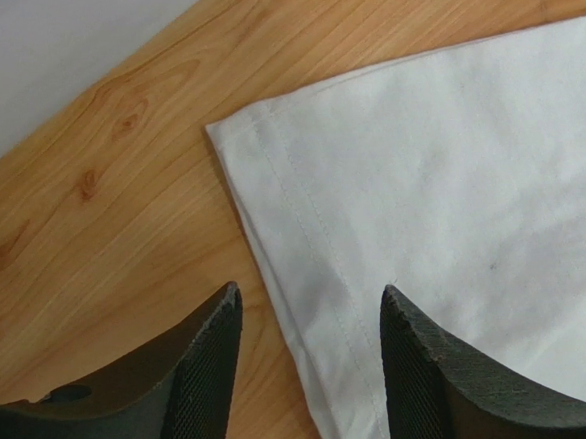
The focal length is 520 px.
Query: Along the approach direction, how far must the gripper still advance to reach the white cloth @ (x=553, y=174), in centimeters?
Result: 5.1 cm more.
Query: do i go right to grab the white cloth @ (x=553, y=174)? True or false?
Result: True
